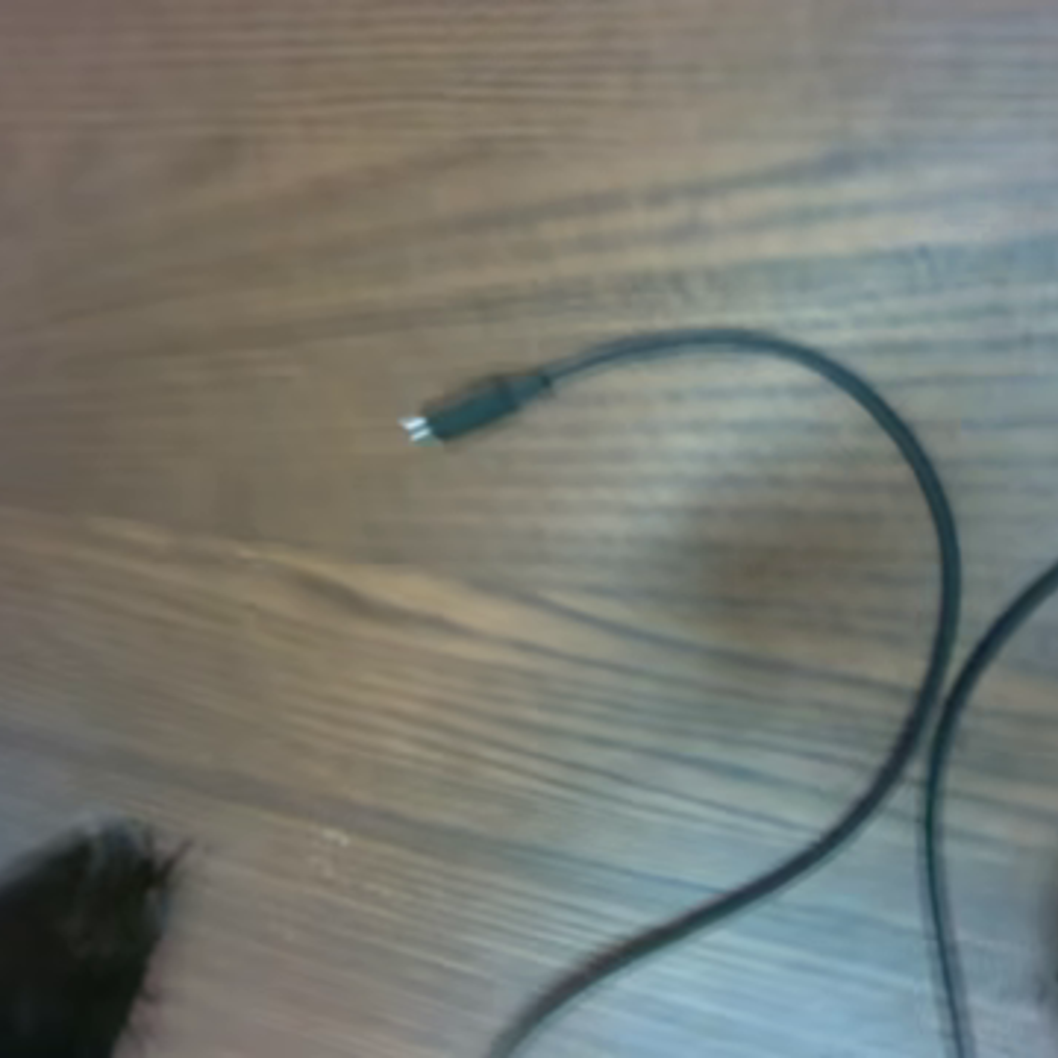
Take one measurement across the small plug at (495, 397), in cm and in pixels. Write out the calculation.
True size ~ 4.4 cm
Endpoints: (409, 438), (545, 375)
Apparent size = sqrt((545 - 409)**2 + (438 - 375)**2) = 150 px
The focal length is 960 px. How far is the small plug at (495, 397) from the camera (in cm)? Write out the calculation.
Distance from the camera = focal length * true size / apparent size = 960 * 4.4 / 150 = 28.2 cm
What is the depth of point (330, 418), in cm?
27.7
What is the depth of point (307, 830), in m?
0.291
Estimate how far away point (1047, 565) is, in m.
0.227
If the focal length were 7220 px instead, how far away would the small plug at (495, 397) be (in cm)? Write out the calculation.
Distance from the camera = focal length * true size / apparent size = 7220 * 4.4 / 150 = 211.8 cm
